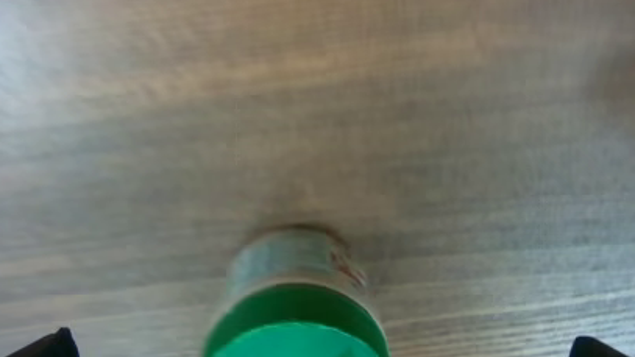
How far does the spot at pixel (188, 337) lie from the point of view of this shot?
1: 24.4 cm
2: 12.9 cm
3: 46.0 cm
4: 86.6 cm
1
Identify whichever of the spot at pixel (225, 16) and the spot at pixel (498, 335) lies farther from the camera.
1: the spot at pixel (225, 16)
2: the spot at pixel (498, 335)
2
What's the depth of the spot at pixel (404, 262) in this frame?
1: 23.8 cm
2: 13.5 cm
1
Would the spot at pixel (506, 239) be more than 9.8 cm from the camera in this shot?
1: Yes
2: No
1
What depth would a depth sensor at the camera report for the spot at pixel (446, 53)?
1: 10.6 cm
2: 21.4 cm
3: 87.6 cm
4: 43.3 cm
2
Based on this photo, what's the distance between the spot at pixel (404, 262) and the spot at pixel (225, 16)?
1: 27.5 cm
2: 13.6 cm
2
